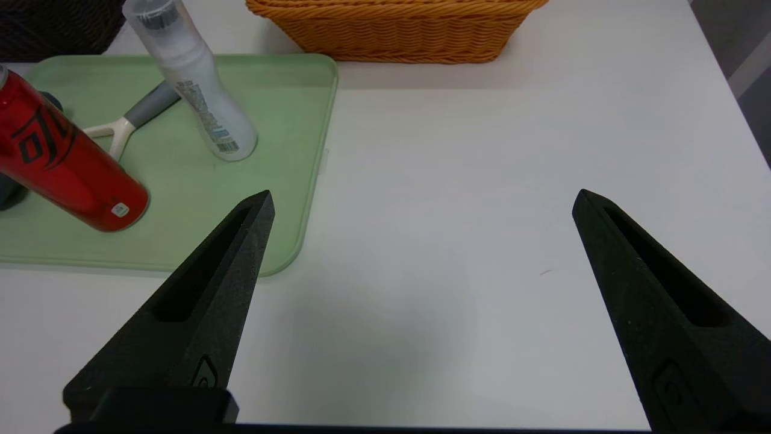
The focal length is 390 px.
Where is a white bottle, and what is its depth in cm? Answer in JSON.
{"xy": [159, 18], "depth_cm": 26.3}
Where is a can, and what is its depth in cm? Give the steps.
Position in the image: (55, 160)
Endpoints: (28, 188), (80, 129)
Size in the image = sqrt((80 - 28)**2 + (188 - 129)**2) = 79 px
Actual size ~ 5.5 cm
Depth = focal length * actual size / size in the image = 390 * 5.5 / 79 = 27.2 cm
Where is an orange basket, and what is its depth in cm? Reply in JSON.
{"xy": [368, 31], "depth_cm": 39.4}
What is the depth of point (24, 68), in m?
0.49
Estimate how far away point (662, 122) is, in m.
0.37
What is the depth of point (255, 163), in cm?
38.1
